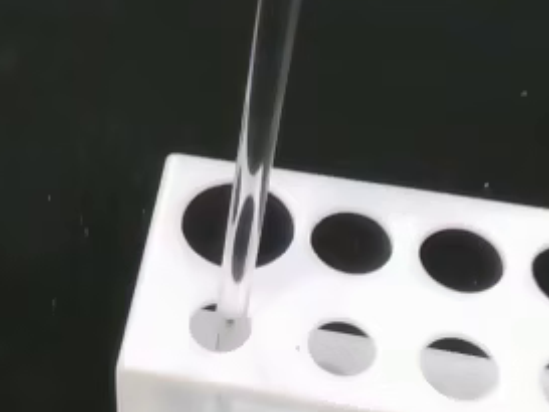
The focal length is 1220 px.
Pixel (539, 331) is 89 millimeters above the table.
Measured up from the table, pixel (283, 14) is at 194 millimeters.
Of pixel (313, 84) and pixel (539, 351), pixel (539, 351) is higher.
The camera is 359 millimeters above the table.
